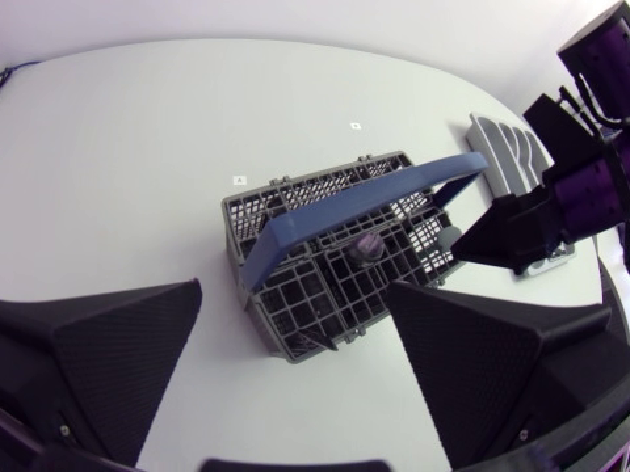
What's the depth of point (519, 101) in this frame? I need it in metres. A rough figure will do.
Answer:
Point (519, 101) sits about 0.90 m away.
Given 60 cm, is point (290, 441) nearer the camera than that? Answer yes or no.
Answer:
Yes
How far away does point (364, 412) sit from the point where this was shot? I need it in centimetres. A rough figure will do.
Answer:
Depth: 32 cm.
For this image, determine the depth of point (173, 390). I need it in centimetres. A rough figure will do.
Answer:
Around 27 cm.
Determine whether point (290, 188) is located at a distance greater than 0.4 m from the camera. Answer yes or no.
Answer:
No
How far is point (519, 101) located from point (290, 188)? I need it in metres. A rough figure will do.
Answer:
It's about 1.16 m.
